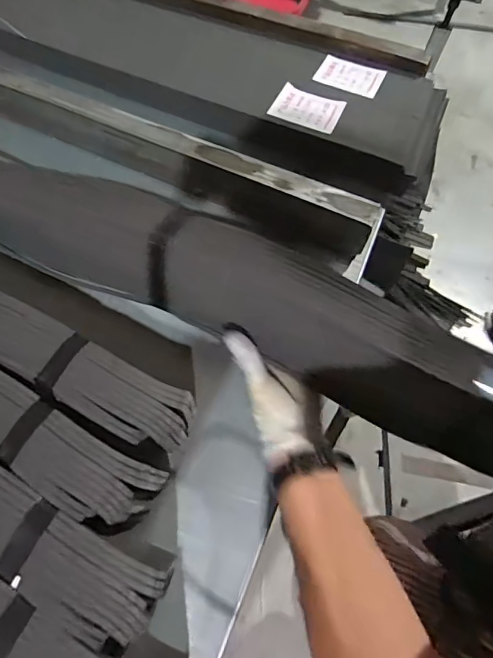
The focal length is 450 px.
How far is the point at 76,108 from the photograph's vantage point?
60.5cm

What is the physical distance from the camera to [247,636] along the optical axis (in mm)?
1293

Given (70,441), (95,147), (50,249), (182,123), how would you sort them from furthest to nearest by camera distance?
1. (182,123)
2. (95,147)
3. (50,249)
4. (70,441)

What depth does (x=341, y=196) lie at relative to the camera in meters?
0.570

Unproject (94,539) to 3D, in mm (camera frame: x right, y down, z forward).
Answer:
(-120, 154, 385)

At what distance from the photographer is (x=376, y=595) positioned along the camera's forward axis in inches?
14.86

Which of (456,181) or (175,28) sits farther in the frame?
(456,181)

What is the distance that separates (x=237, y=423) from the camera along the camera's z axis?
53.9 cm

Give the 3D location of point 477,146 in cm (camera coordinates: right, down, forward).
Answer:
(101.2, -82.2, 195.8)

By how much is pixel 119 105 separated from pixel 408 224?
3.877 ft

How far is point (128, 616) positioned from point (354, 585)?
0.163 m

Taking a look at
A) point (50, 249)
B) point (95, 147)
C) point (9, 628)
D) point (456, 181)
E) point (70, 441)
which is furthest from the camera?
point (456, 181)

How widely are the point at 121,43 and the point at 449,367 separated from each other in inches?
36.48

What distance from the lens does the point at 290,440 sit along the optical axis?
0.451m

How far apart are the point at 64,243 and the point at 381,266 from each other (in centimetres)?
126.1

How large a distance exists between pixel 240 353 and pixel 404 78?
0.596 m

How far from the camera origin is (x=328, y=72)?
28.18 inches

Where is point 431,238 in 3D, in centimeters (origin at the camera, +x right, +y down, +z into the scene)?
(65.8, -34.8, 165.7)

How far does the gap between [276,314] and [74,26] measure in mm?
894

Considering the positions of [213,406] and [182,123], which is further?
[182,123]

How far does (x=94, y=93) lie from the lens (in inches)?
30.06

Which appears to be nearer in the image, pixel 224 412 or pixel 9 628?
pixel 9 628

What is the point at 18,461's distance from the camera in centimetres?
39.8
